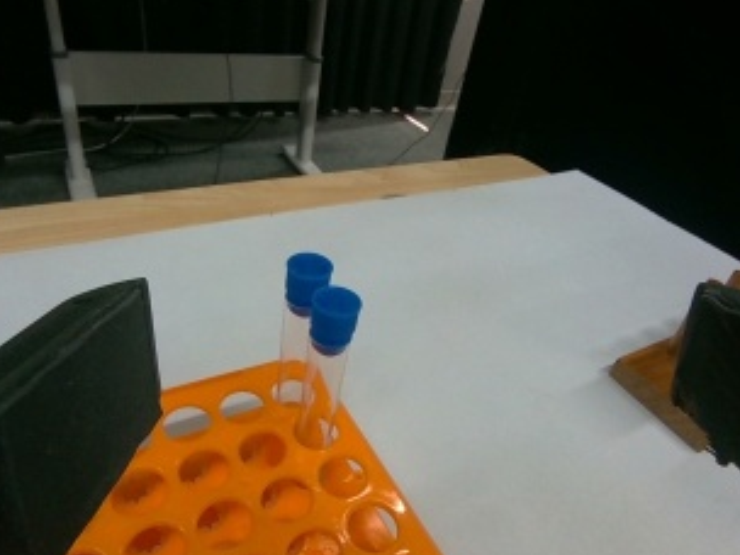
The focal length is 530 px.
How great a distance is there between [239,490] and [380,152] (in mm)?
2112

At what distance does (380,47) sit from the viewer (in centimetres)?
236.3

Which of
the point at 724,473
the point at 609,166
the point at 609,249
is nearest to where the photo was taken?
the point at 724,473

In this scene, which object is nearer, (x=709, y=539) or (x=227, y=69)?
(x=709, y=539)

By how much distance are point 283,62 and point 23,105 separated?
96.7 centimetres

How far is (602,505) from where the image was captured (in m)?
0.263

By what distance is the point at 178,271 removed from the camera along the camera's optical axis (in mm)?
359

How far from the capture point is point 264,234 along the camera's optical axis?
1.350 feet

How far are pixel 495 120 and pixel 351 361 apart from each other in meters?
1.335

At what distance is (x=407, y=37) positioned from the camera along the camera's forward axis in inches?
95.35

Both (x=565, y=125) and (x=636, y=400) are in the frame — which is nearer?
(x=636, y=400)

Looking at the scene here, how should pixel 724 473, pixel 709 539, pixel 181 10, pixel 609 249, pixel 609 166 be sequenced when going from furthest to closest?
pixel 181 10 > pixel 609 166 > pixel 609 249 > pixel 724 473 > pixel 709 539

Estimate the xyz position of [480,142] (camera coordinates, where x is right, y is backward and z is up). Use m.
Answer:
(0.327, -1.567, 0.399)

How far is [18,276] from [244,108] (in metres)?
2.065

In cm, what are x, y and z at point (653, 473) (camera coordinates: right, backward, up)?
(15.3, -28.5, -10.6)

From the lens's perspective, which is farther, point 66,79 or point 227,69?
point 227,69

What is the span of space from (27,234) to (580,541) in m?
0.415

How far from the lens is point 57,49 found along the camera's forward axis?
4.485 ft

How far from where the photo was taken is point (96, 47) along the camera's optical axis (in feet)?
5.610

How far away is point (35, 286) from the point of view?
0.323 metres

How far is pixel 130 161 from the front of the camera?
178.0 cm

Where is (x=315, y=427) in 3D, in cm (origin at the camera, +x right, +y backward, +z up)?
(-2.1, -20.1, -5.7)

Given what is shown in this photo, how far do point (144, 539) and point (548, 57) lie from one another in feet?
4.502
